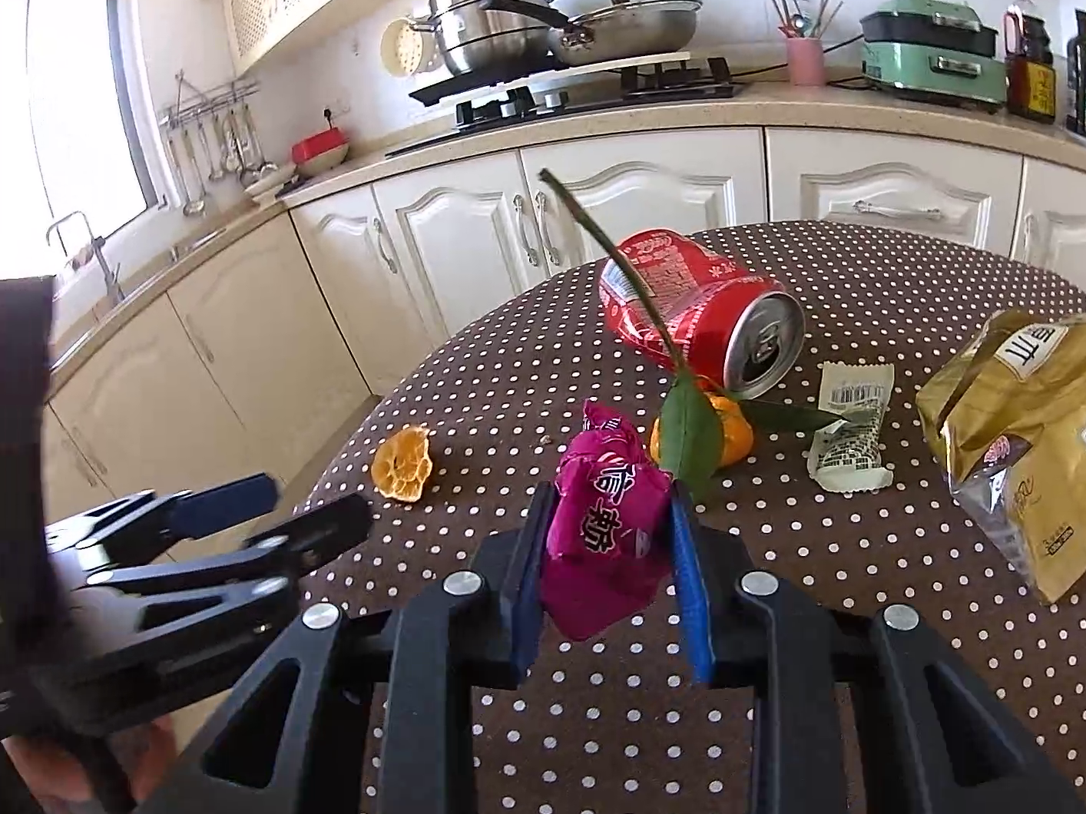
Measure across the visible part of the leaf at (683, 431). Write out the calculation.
Physical size ≈ 2.2 cm
Endpoints: (660, 431), (722, 433)
Size in pixels = √((722 - 660)² + (433 - 431)²) = 62 px
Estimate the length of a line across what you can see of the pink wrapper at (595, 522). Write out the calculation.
Physical size ≈ 2.3 cm
Endpoints: (554, 516), (656, 531)
Size in pixels = √((656 - 554)² + (531 - 516)²) = 103 px
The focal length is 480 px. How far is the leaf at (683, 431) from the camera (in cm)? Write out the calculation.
Depth = focal length · physical size / size in pixels = 480 · 2.2 / 62 = 17.0 cm
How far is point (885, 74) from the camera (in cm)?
56.0
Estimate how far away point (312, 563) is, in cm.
11.0
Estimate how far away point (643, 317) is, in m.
0.214
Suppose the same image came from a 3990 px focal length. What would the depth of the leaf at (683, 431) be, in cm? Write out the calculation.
Depth = focal length · physical size / size in pixels = 3990 · 2.2 / 62 = 141.6 cm
